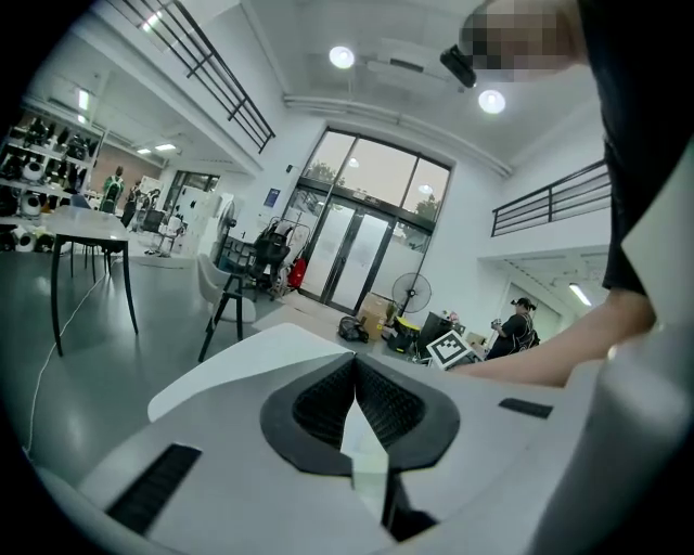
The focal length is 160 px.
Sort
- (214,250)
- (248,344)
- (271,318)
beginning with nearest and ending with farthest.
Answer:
1. (248,344)
2. (271,318)
3. (214,250)

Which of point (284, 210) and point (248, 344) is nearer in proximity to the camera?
point (248, 344)

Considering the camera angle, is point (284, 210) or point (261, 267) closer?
point (261, 267)

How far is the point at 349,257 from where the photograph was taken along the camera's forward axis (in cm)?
361.1

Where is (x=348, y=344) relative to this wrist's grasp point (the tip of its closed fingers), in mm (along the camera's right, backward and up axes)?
(-39, -2184, -954)

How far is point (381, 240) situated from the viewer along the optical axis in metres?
3.571

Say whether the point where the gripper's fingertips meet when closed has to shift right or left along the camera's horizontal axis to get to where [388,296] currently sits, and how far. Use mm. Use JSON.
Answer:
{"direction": "right", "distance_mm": 841}

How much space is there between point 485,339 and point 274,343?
451.5 centimetres

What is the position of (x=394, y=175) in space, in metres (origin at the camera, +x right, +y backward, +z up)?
(1.042, -3.511, 2.423)

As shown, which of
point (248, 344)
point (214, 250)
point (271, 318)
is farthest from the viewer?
point (214, 250)

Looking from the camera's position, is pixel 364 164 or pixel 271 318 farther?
pixel 364 164

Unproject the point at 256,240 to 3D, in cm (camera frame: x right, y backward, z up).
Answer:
(-212.5, -335.4, 80.3)

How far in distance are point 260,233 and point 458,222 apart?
14.593 feet

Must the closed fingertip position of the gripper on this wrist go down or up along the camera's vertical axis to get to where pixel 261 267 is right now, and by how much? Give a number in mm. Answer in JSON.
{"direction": "up", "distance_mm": 182}

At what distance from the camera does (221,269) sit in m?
2.954

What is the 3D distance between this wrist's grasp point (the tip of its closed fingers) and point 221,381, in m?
0.367

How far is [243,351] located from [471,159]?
5.279 m

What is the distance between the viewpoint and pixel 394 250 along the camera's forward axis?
11.691ft

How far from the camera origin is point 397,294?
3.164 meters

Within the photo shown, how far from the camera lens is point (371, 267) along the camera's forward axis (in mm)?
3596

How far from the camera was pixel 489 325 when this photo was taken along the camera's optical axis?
124.14 inches

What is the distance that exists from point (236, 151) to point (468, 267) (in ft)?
18.260

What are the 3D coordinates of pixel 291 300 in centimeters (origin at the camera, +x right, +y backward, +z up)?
(-115.8, -305.7, -49.1)

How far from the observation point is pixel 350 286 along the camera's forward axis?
11.903 ft

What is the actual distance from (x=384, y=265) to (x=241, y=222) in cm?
352.5

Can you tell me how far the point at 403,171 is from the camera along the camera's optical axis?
3.495m

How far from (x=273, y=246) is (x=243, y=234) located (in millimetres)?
1820
